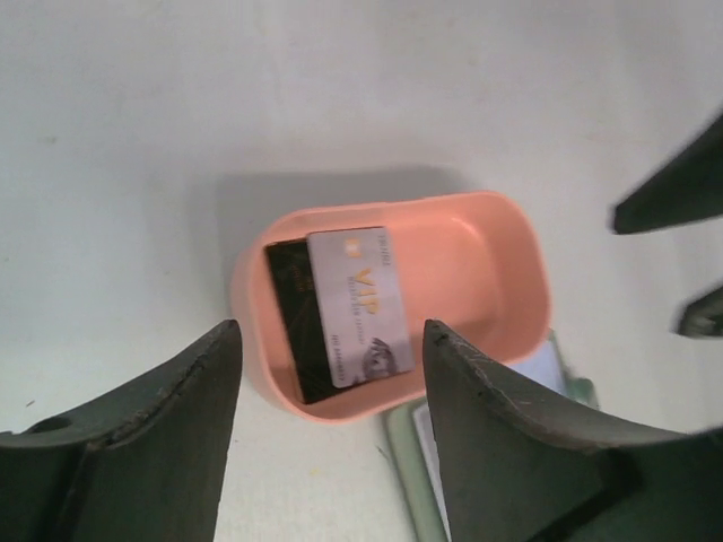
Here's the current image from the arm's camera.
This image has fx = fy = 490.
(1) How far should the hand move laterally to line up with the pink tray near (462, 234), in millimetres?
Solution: I'd say 86 mm to the right.
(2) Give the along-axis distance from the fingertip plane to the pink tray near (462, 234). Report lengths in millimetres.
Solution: 144 mm forward.
